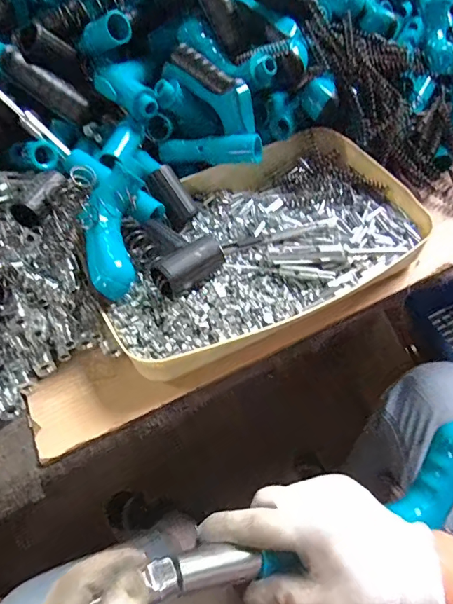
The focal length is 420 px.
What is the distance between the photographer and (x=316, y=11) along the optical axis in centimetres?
48.3

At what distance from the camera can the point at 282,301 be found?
0.387m

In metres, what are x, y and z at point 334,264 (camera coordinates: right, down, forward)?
(0.103, -0.036, 0.401)

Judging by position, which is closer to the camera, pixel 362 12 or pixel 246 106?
pixel 246 106

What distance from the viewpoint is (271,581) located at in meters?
0.276

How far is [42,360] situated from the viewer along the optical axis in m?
0.398

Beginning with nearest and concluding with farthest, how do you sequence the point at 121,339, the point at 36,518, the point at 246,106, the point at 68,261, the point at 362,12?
the point at 121,339 → the point at 68,261 → the point at 246,106 → the point at 362,12 → the point at 36,518

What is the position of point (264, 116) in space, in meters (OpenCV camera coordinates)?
(0.044, -0.216, 0.492)

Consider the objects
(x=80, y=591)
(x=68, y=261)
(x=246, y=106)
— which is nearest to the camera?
(x=80, y=591)

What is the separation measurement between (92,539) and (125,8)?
858 mm

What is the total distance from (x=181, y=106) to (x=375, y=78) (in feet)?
0.744

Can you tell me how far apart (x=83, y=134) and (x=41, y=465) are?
1.228 feet

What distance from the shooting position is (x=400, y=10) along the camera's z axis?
0.688 meters

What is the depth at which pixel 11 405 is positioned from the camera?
0.380m

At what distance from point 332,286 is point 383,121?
0.793ft

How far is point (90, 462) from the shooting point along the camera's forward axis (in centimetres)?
37.5

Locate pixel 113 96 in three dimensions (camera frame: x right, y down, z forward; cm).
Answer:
(-12.3, -22.6, 46.3)

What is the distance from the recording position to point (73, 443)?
362 millimetres

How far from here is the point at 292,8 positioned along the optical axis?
47.8cm

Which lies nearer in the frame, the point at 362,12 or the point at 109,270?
the point at 109,270

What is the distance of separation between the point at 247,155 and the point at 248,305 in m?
0.179

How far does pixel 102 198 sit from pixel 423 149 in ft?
1.228

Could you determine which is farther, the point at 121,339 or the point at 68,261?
the point at 68,261
